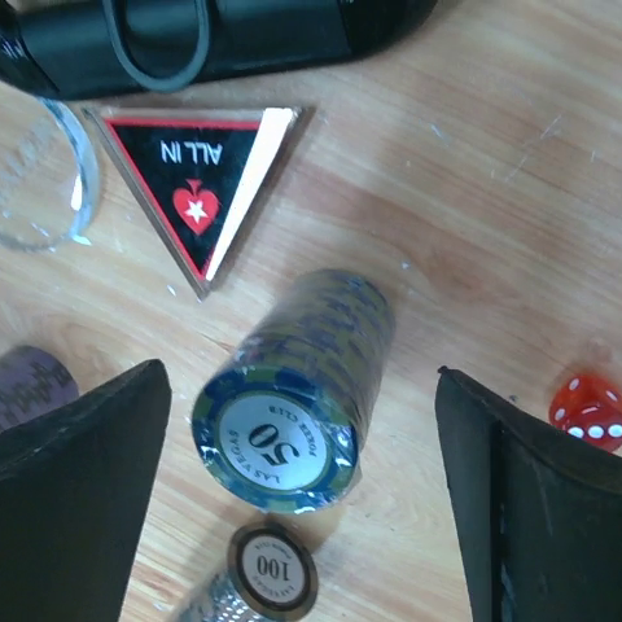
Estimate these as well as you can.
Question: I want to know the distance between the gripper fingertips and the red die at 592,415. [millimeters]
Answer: about 85mm

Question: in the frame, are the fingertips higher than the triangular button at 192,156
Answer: no

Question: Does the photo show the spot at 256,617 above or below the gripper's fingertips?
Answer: below

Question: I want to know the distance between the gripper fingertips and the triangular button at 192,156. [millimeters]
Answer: about 74mm

